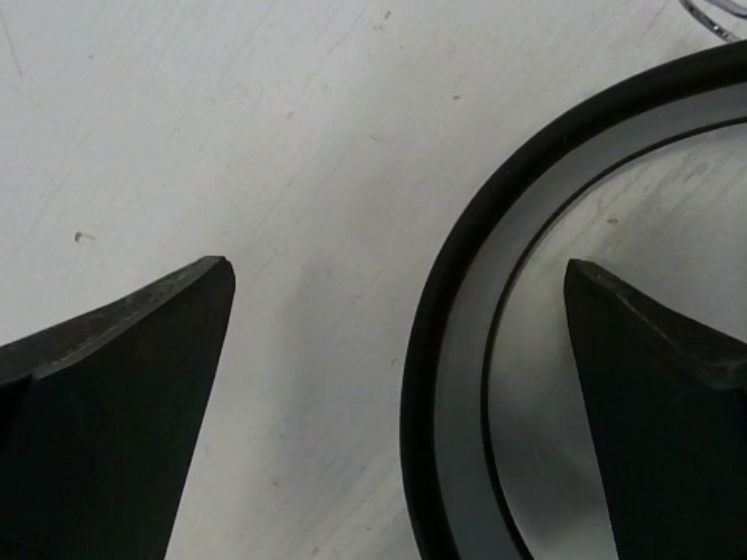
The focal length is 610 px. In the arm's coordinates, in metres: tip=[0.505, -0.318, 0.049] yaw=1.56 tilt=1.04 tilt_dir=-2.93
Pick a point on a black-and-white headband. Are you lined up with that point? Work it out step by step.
Black-and-white headband: pixel (453, 340)
Where the gripper would land if it went straight down: (431, 274)
Gap right in the picture ≈ 0.012 m
Gap up in the picture ≈ -0.016 m
Picture right, in the arm's axes = (cos(yaw), sin(yaw)) = (cos(1.56), sin(1.56)) = (0.011, 1.000)
Picture up, in the arm's axes = (-sin(yaw), cos(yaw)) = (-1.000, 0.011)
Move = gap right * picture right + gap up * picture up = 0.012 * (0.011, 1.000) + (-0.016) * (-1.000, 0.011) = (0.016, 0.012) m
Target = tip + move = (0.505, -0.318) + (0.016, 0.012) = (0.521, -0.306) m
Length of the move = sqrt(0.016^2 + 0.012^2) = 0.02000 m
Lined up (within 0.02 m)? 0.02000 >= 0.02, so no
